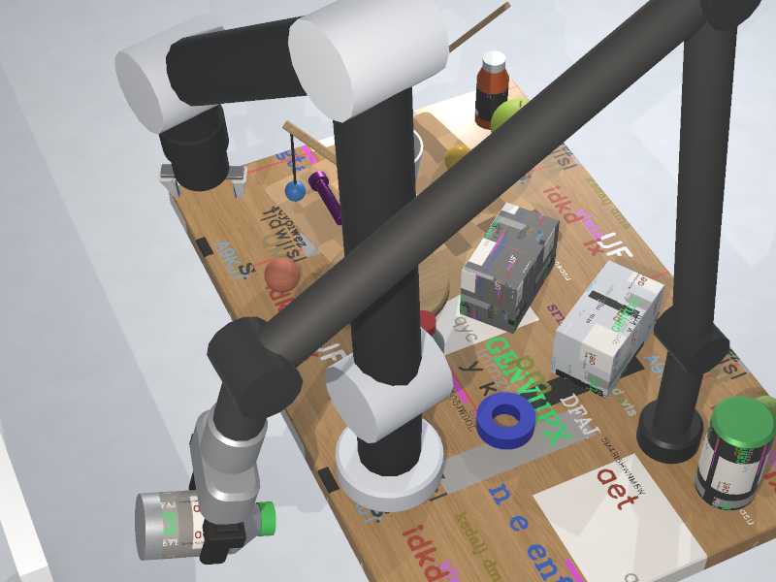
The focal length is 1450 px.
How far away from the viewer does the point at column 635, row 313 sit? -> 1.63 meters
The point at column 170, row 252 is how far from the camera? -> 2.78 meters
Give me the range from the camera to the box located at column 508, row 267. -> 1.67 meters
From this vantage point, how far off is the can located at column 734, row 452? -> 1.46 meters
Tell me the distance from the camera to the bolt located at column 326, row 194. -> 1.84 meters
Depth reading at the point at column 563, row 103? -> 1.08 meters
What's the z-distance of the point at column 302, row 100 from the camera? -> 3.07 meters
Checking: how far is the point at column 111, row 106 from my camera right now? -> 3.06 meters
